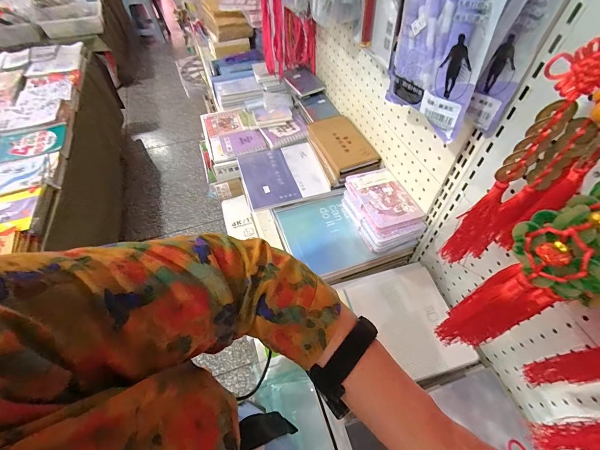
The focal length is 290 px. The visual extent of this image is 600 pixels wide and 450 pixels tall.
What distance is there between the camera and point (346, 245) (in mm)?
594

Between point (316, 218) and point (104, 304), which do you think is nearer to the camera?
point (104, 304)

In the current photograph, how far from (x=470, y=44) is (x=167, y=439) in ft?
1.315

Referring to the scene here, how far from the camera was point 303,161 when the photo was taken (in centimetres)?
71.2

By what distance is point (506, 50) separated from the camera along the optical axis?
300mm

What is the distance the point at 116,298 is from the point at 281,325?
0.130 meters

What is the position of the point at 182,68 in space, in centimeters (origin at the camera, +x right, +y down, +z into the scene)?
(-60.8, -80.8, 148.5)

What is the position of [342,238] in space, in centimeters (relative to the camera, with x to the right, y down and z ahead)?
(9.0, 2.9, 60.5)

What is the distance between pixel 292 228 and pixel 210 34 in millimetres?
938

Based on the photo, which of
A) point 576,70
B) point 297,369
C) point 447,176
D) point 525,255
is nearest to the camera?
point 576,70

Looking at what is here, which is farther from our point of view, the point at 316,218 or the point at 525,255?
the point at 316,218

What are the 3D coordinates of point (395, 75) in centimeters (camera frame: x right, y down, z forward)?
(12.3, -19.2, 36.8)

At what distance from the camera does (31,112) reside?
1258 millimetres

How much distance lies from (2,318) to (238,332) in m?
0.160

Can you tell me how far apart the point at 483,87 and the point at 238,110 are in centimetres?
69.3

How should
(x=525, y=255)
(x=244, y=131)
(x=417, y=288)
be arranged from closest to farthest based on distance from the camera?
(x=525, y=255), (x=417, y=288), (x=244, y=131)

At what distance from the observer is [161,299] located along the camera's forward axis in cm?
20.2

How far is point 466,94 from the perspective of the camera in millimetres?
292

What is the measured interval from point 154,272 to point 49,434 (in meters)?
0.097

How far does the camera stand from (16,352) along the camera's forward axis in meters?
0.136

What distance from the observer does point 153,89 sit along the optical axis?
2.340 m

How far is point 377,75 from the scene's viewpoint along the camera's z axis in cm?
55.6

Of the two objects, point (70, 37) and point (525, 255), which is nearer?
point (525, 255)
